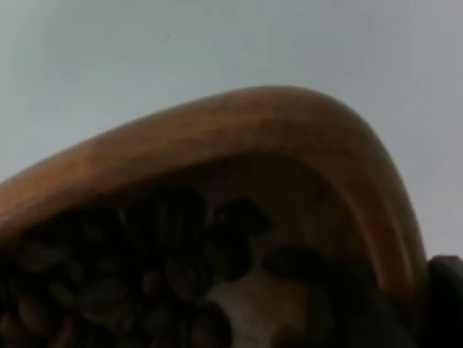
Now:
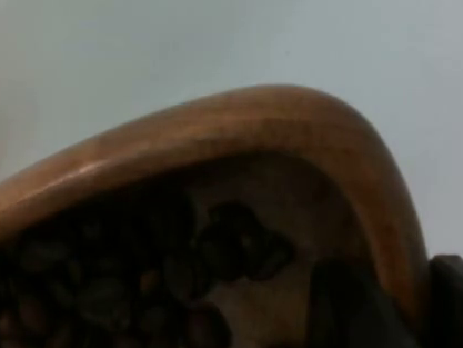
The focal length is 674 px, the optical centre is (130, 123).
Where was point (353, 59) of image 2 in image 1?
[242, 18]
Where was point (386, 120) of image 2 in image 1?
[301, 75]
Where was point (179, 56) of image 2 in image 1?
[39, 74]
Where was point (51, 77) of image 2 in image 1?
out of view
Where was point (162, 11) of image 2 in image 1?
[8, 32]
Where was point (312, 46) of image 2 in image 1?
[188, 18]
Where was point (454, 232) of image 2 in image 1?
[423, 181]
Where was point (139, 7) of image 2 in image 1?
out of view
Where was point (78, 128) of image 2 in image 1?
out of view
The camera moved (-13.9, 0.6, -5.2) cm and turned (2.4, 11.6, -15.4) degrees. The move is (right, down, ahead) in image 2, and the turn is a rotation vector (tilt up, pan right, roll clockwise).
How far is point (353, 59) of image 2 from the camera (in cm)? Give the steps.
Same point in image 1: (242, 18)
Lens distortion: small
Corrected for the turn = (242, 18) rotated by (-2.4, -11.6, 15.4) degrees = (125, 63)
Disparity in x = 125 - 353 = -228 px
Pixels from centre = 125 - 130 = -5 px
Depth = (focal length * move right - pixels from centre * move ahead) / disparity = (674 * (-13.9) - (-5) * (-5.2)) / (-228) = (-9368.6 - 26) / (-228) = -9394.6 / (-228) = 41.2 cm
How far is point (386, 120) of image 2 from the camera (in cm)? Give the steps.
Same point in image 1: (301, 75)
Lens distortion: small
Corrected for the turn = (301, 75) rotated by (-2.4, -11.6, 15.4) degrees = (165, 132)
Disparity in x = 165 - 386 = -221 px
Pixels from centre = 165 - 130 = 35 px
Depth = (focal length * move right - pixels from centre * move ahead) / disparity = (674 * (-13.9) - 35 * (-5.2)) / (-221) = (-9368.6 - (-182)) / (-221) = -9186.6 / (-221) = 41.6 cm
